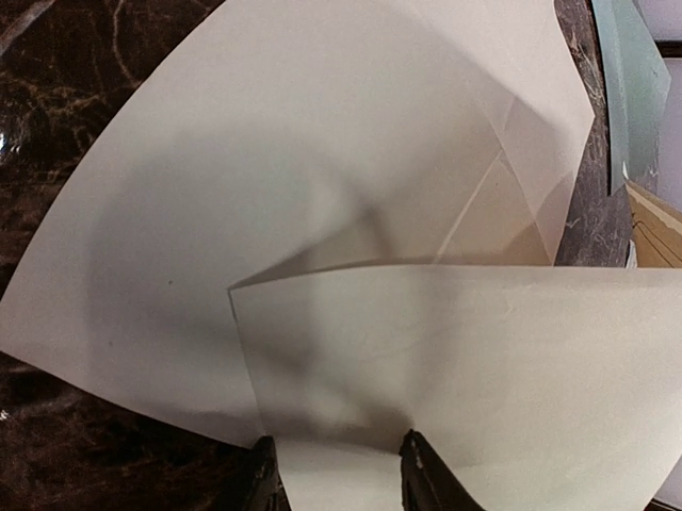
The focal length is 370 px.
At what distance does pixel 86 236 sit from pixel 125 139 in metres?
0.020

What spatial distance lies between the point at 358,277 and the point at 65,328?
0.072m

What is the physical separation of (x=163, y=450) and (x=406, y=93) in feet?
0.387

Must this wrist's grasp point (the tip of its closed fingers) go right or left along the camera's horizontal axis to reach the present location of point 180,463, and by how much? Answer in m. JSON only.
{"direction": "left", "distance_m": 0.042}

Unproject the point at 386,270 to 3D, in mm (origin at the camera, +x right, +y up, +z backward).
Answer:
(15, -4, -99)

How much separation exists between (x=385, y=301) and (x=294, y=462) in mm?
54

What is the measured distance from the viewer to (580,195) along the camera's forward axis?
7.80 inches

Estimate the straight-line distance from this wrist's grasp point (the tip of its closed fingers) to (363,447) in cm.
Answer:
0.7

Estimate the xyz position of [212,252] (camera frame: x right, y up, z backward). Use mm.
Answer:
(-26, 1, -76)

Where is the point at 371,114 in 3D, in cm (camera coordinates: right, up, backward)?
(1.1, 3.8, -9.3)

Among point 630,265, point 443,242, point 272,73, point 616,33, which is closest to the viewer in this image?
point 272,73

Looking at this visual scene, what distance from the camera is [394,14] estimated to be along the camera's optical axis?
92 mm

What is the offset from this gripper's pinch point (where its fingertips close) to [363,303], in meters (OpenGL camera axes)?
(0.006, 0.042, -0.003)

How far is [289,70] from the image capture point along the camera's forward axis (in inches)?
3.06

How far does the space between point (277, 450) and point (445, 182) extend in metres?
0.098

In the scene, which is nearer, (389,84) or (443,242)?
(389,84)

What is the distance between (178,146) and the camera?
68 mm

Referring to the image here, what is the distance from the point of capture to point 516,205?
14.5cm

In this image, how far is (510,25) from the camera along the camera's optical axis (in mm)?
127

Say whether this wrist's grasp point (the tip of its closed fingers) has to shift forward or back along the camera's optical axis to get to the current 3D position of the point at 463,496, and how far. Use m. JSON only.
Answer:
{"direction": "back", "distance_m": 0.033}

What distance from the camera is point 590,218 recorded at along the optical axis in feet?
0.719

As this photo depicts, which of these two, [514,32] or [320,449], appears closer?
[320,449]

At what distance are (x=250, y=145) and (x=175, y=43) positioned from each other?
29 millimetres

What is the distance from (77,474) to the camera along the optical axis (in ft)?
0.205

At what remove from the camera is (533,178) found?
0.152 m

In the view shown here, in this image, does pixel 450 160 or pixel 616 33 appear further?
pixel 616 33

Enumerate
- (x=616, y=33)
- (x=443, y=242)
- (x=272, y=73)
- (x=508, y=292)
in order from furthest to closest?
(x=616, y=33)
(x=443, y=242)
(x=508, y=292)
(x=272, y=73)
